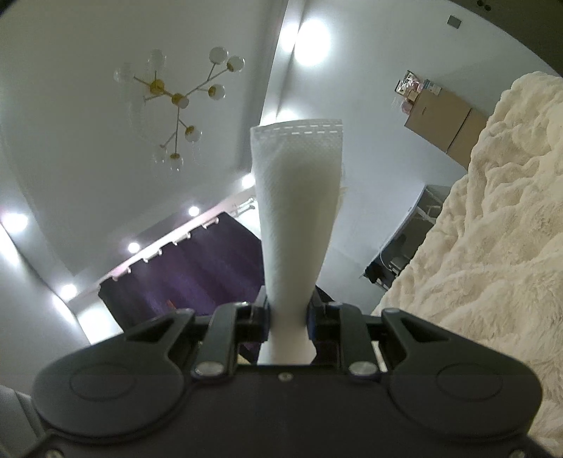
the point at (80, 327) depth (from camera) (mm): 2227
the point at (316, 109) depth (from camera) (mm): 2465
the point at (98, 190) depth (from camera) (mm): 1760
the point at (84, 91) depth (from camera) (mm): 1146
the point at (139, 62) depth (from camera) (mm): 1323
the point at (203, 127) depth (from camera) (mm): 2245
